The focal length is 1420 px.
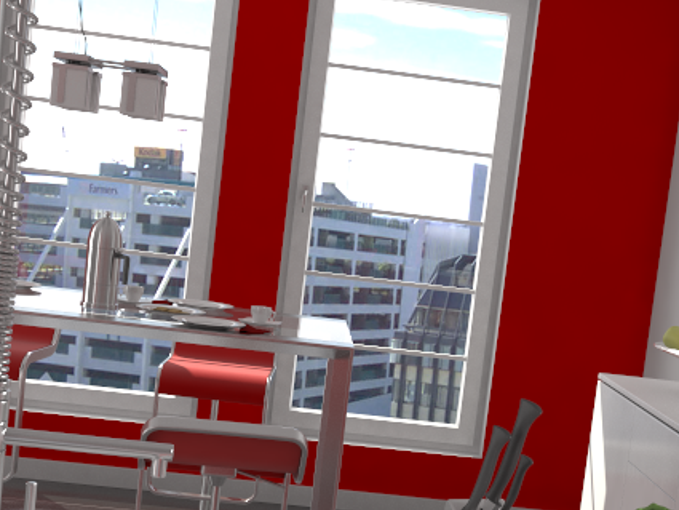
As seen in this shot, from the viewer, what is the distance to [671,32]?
20.7 feet

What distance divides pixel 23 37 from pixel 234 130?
4734 millimetres

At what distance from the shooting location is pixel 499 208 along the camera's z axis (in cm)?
643

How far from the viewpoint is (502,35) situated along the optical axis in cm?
640

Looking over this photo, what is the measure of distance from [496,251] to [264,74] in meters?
1.30

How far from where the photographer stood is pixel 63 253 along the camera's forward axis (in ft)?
21.0

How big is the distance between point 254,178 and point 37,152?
97cm

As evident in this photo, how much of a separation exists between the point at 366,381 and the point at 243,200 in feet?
3.26

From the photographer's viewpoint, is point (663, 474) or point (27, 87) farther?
point (27, 87)

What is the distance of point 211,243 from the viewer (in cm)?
642

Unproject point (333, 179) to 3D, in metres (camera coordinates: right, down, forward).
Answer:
(-0.03, -0.33, 6.42)

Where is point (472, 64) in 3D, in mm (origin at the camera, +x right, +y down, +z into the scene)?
(597, -849, 6409)

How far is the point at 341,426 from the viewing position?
158 inches

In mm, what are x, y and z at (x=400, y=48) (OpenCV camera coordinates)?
(274, -914, 6394)

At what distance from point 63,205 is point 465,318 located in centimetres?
187

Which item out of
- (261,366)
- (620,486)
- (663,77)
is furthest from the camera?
(663,77)

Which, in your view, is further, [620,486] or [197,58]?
[197,58]

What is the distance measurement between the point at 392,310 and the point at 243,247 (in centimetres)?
74

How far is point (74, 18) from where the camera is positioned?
6.36 m

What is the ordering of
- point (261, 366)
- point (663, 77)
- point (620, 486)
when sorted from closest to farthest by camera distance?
point (620, 486), point (261, 366), point (663, 77)

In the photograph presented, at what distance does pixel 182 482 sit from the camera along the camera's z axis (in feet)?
20.8

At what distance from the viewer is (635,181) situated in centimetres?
633

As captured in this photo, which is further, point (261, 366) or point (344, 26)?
point (344, 26)
